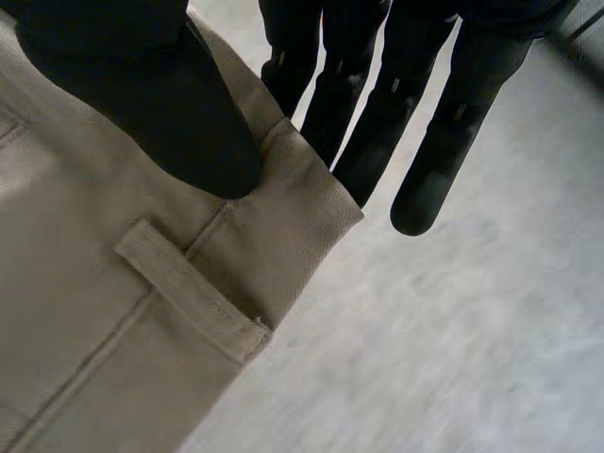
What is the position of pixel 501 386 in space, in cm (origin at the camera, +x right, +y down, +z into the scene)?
(31.4, 25.2, 56.9)

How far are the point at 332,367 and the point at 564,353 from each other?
0.428m

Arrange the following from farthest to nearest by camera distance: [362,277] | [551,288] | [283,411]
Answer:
[551,288] > [362,277] > [283,411]

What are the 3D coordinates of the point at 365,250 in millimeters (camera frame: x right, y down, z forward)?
(102, 41, 570)

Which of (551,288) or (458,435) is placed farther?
(551,288)

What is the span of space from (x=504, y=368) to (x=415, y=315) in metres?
0.173

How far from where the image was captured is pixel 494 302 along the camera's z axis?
0.615m

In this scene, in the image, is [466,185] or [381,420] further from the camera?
[466,185]

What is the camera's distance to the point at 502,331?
60.2cm

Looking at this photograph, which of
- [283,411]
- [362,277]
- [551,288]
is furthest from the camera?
[551,288]

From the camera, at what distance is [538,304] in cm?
64.3

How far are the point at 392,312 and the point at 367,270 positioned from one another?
0.072 meters

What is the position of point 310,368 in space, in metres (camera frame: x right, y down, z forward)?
(0.015, 0.191, 0.489)

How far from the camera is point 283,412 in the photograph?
463 millimetres

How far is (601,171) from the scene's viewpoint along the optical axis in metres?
0.825

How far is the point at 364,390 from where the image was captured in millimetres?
502

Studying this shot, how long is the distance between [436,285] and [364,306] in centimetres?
13.5

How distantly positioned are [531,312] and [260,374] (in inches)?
18.82

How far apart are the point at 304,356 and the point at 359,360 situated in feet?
0.262

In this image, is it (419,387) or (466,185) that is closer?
(419,387)

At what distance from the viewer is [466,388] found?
0.549 m

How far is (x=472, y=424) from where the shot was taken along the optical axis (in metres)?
0.534

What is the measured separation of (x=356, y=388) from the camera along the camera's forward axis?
1.638ft
